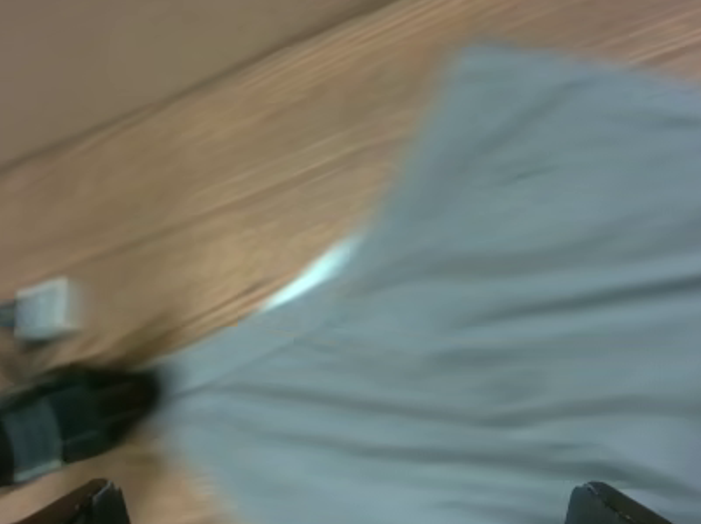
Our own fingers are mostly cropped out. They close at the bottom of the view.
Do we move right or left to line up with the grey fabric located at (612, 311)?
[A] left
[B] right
[B] right
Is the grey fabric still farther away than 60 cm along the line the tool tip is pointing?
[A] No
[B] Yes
[A] No
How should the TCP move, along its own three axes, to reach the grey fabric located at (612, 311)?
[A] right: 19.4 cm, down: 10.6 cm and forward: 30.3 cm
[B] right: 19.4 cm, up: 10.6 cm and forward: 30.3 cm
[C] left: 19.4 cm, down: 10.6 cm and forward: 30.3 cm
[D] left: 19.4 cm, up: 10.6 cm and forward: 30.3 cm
[A] right: 19.4 cm, down: 10.6 cm and forward: 30.3 cm
